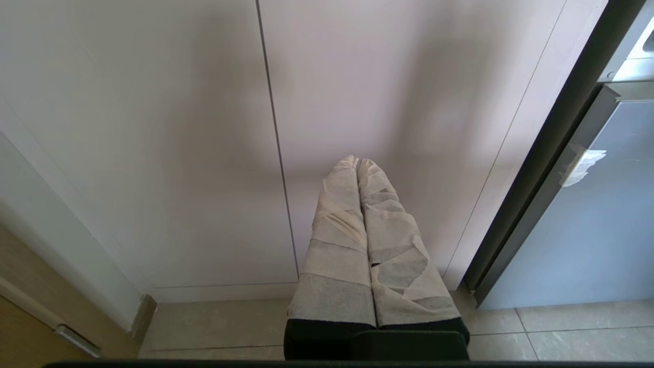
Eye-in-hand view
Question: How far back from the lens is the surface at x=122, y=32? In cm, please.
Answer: 49.6

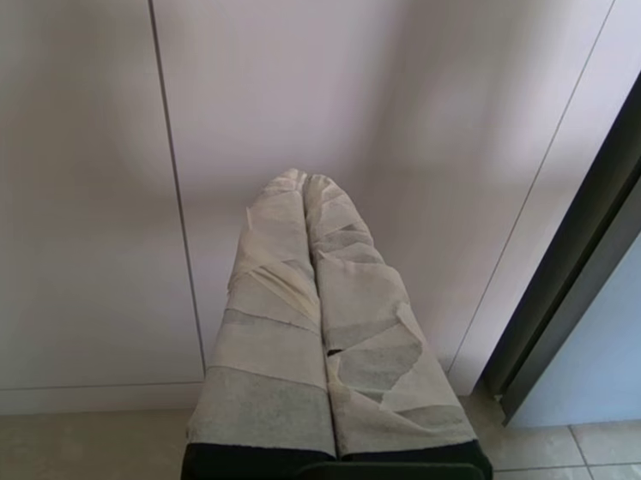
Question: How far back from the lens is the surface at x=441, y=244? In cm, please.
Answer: 82.8

